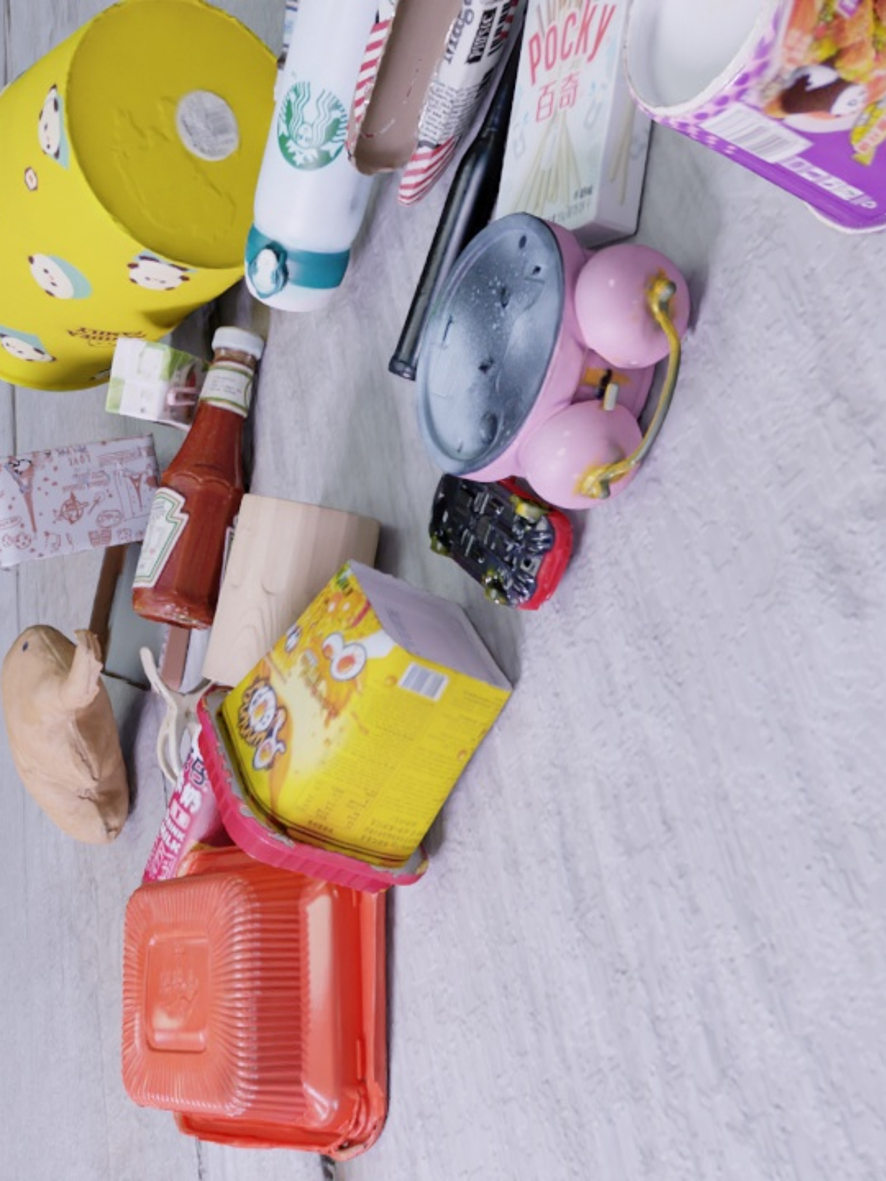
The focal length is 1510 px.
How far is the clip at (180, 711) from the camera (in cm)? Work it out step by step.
Endpoints: (144, 646), (168, 794)
True size ≈ 10.0 cm
Apparent size = √((168 − 144)² + (794 − 646)²) = 150 px
Depth = focal length × true size / apparent size = 1510 × 10.0 / 150 = 100.7 cm
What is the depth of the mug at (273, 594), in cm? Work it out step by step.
Endpoints: (273, 497), (231, 685)
True size ≈ 10.9 cm
Apparent size = √((273 − 231)² + (685 − 497)²) = 193 px
Depth = focal length × true size / apparent size = 1510 × 10.9 / 193 = 85.3 cm
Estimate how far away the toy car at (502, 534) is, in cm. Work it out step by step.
Endpoints: (433, 496), (562, 578)
True size ≈ 7.1 cm
Apparent size = √((562 − 433)² + (578 − 496)²) = 153 px
Depth = focal length × true size / apparent size = 1510 × 7.1 / 153 = 70.1 cm
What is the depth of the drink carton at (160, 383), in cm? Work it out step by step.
Endpoints: (109, 371), (200, 391)
True size ≈ 6.5 cm
Apparent size = √((200 − 109)² + (391 − 371)²) = 93 px
Depth = focal length × true size / apparent size = 1510 × 6.5 / 93 = 105.5 cm
